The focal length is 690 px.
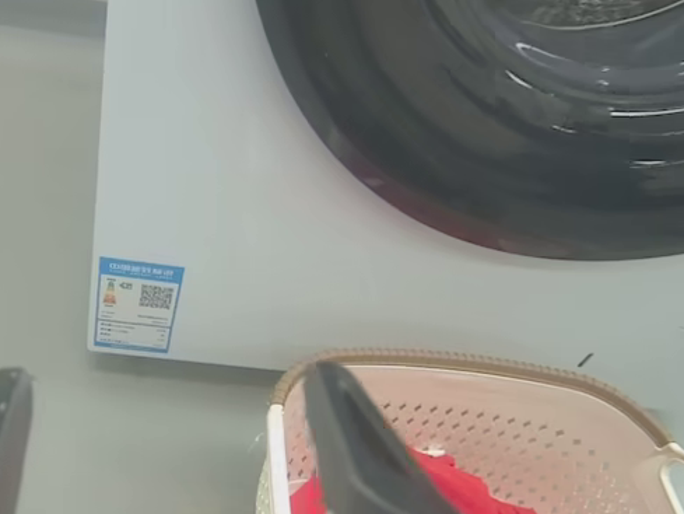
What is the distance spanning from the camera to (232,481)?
1.850ft

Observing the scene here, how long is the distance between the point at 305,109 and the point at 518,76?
0.411ft

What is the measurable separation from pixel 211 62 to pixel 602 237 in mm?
271

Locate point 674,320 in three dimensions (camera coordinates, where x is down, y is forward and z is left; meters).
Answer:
(0.056, 0.642, -0.272)

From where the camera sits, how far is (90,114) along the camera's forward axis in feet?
3.029

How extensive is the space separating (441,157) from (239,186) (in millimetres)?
133

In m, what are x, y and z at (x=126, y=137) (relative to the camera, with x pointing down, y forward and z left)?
(-0.079, 0.448, 0.140)

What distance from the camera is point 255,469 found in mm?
578

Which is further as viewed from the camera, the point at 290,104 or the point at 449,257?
the point at 449,257

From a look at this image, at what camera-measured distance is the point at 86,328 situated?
0.639 metres

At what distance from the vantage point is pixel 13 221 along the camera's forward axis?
725 mm

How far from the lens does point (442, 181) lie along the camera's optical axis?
45.9 centimetres

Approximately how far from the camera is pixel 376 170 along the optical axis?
1.476ft

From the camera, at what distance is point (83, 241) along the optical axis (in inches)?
28.83

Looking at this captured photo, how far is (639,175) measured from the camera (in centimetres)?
45.8

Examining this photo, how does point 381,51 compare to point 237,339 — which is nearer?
point 381,51

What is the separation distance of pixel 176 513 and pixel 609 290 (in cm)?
38.8

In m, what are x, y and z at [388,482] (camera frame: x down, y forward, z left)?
(0.025, 0.077, -0.005)

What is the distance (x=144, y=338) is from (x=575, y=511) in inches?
14.89

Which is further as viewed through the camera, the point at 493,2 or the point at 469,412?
the point at 469,412

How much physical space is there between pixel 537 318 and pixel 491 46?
263mm
